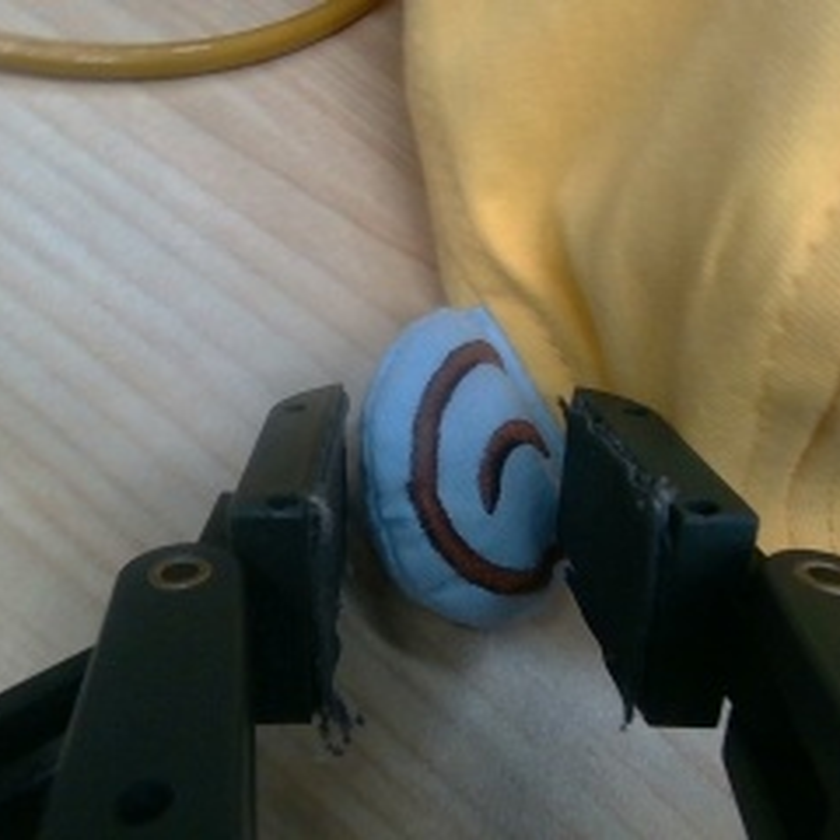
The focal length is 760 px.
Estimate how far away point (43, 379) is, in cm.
10.9
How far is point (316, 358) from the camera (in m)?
0.122
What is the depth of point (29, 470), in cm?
10.4
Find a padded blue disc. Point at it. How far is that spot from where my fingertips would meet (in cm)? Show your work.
Where the fingertips would meet: at (440, 463), depth ≈ 11.2 cm
Padded blue disc: at (463, 502), depth ≈ 10.3 cm
Forward = object depth - fingertip depth = 10.3 - 11.2 = -0.9 cm
Right of the fingertips ≈ 0.2 cm
Down from the fingertips ≈ 0.5 cm
Total distance = sqrt(forward^2 + right^2 + down^2) = sqrt((-0.9)^2 + 0.2^2 + 0.5^2) = 1.0 cm
